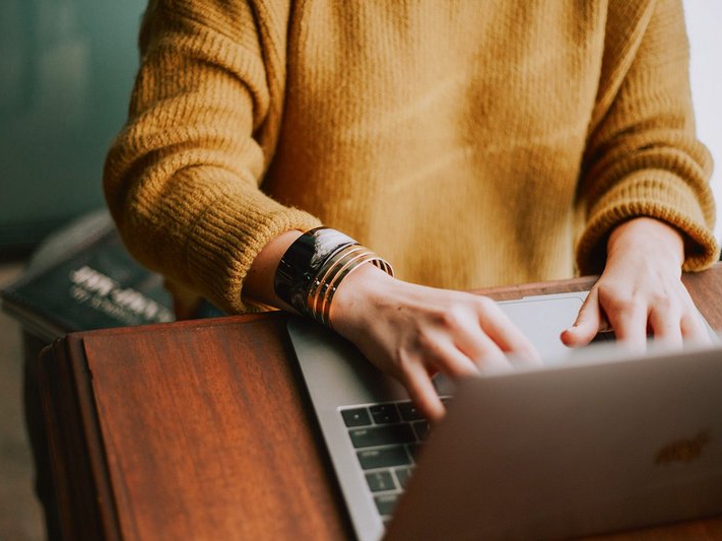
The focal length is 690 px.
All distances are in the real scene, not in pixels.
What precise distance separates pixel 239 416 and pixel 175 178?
0.92 ft

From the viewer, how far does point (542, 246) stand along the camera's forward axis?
37.8 inches

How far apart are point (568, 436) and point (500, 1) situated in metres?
0.58

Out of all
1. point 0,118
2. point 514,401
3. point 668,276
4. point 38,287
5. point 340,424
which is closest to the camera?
point 514,401

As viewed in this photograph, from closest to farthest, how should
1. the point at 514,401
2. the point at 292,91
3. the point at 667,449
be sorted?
the point at 514,401, the point at 667,449, the point at 292,91

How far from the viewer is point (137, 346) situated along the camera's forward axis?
1.74 feet

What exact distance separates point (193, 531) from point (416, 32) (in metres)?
0.58

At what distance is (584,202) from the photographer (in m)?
0.96

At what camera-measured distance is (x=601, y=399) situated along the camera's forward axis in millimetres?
357

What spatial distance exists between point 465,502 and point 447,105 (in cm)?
57

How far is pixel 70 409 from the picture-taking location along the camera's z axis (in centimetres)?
49

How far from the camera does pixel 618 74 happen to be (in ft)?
2.73

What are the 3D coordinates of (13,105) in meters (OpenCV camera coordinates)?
(-0.86, -0.41, 1.70)

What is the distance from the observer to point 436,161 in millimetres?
874

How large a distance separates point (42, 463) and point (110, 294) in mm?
392

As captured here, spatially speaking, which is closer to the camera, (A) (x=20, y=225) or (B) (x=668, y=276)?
(B) (x=668, y=276)

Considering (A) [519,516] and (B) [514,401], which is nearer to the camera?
(B) [514,401]

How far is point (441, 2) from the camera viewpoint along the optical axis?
2.54 feet

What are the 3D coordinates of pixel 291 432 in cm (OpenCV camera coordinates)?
(-5, 11, 48)

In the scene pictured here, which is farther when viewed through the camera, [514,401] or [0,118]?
[0,118]

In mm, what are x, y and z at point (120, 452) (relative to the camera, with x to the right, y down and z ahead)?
(-160, 121, 456)

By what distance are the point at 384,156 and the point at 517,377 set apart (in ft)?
1.73

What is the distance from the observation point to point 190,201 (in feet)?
2.11
